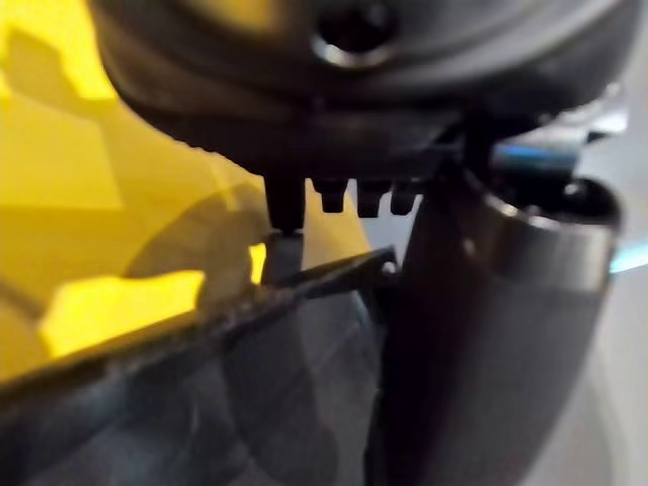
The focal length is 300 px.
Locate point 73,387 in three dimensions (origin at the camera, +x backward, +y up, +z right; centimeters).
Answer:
(-4.5, -1.9, -4.0)

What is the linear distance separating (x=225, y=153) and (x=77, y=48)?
0.060 meters

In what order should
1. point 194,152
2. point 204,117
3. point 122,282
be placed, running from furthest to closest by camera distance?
1. point 194,152
2. point 122,282
3. point 204,117

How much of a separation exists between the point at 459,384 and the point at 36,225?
94 mm

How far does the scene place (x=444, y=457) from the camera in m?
0.067

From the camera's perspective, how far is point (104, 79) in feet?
0.276

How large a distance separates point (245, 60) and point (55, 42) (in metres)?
0.070

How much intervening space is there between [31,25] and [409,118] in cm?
9.4

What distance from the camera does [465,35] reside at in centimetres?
4.1

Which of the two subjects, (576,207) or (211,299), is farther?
(211,299)

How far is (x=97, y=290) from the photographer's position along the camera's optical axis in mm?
71

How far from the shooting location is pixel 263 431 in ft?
0.353

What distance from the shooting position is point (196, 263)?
98 mm

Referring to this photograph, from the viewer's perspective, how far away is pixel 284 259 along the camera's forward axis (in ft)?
0.419

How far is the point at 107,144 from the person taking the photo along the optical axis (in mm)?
82

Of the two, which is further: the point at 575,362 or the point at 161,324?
the point at 161,324

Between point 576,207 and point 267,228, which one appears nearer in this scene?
point 576,207

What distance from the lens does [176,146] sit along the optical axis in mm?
104

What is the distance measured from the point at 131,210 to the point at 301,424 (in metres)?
0.099

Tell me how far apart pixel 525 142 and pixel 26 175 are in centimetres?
10.0

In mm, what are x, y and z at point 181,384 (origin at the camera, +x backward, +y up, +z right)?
(-89, -36, -45)

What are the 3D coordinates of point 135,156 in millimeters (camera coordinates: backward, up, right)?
(-88, 30, -59)

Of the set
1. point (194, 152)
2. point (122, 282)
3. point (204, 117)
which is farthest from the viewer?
point (194, 152)
